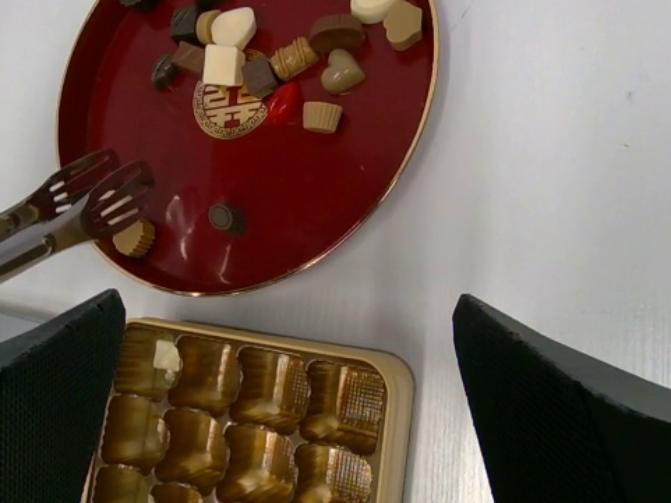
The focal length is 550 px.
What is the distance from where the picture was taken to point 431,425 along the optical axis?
1.039 feet

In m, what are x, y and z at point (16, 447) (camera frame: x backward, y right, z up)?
(-0.090, -0.055, -0.034)

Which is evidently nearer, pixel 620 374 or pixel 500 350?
pixel 620 374

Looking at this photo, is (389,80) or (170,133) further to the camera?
(170,133)

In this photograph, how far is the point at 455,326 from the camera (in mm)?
154

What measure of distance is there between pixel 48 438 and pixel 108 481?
25.9 cm

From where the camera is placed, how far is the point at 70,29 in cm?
47.1

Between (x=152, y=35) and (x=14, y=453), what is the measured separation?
0.41 metres

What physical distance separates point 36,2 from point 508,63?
438 mm

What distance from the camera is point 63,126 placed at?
421mm

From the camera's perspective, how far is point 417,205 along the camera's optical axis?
338 mm

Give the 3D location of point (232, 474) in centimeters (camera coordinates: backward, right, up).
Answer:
(-30.4, -5.8, -12.5)

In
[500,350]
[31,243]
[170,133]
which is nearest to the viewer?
[500,350]

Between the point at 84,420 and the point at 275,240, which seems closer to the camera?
the point at 84,420

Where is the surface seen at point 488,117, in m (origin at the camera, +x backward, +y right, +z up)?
(-0.332, 0.091, 0.080)

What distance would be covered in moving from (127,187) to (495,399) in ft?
0.95

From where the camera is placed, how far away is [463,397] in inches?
12.33

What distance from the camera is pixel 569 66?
0.32 m

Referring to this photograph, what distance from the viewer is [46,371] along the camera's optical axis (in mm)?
100

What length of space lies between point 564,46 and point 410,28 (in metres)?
0.09

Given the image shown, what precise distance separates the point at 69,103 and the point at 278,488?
33.5cm

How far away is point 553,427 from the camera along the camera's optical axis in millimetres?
96

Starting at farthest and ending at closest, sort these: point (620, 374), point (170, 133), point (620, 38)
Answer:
point (170, 133)
point (620, 38)
point (620, 374)
